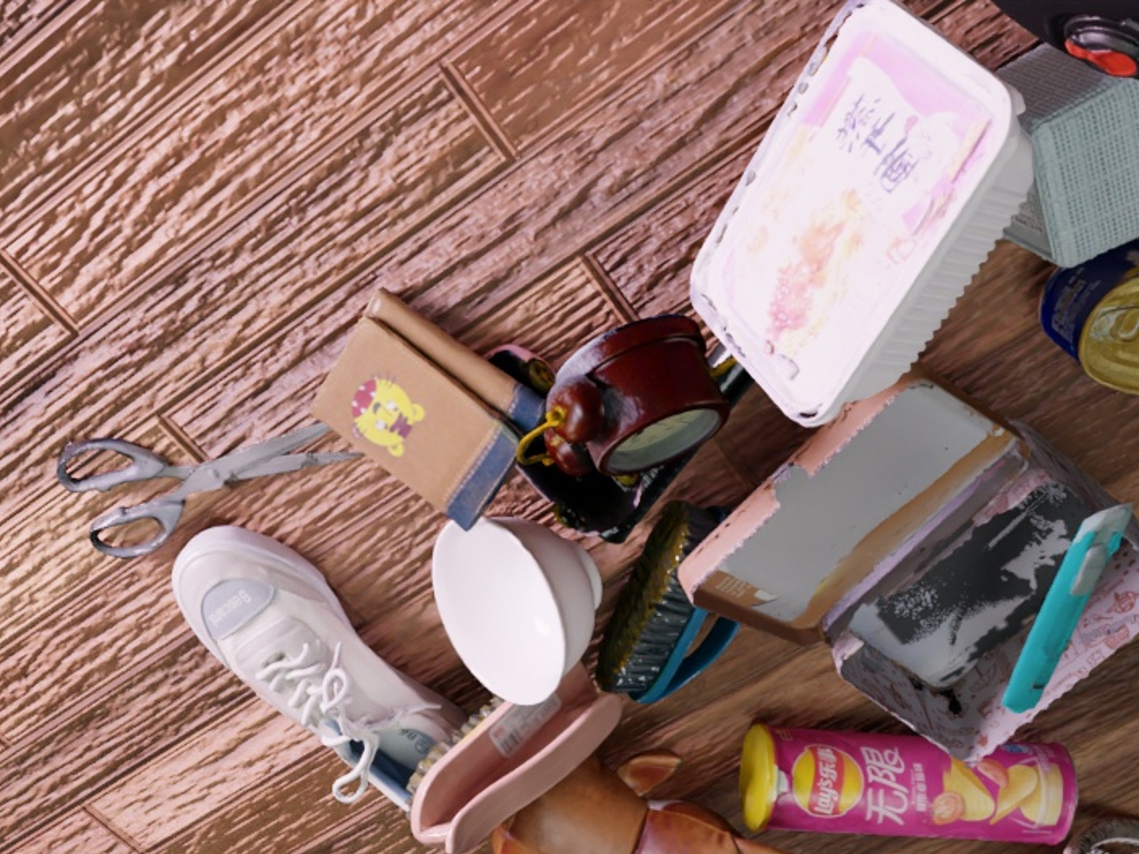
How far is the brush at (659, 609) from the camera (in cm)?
90.8
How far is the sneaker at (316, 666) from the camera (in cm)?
91.2
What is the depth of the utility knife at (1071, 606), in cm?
83.9
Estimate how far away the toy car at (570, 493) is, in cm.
83.8
